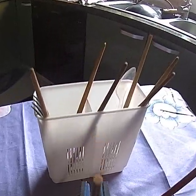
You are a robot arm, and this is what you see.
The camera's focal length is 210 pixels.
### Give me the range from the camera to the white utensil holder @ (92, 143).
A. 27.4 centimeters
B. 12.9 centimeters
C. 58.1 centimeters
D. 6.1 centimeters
A. 27.4 centimeters

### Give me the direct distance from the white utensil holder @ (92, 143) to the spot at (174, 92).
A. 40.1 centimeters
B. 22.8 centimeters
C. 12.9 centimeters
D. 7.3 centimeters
A. 40.1 centimeters

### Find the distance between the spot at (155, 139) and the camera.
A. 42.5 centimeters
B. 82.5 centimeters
A. 42.5 centimeters

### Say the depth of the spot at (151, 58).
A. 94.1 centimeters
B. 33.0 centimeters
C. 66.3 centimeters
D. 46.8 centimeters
A. 94.1 centimeters

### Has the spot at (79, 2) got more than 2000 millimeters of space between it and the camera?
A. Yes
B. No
B. No

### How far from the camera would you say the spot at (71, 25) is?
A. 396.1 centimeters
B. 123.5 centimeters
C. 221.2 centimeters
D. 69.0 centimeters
B. 123.5 centimeters

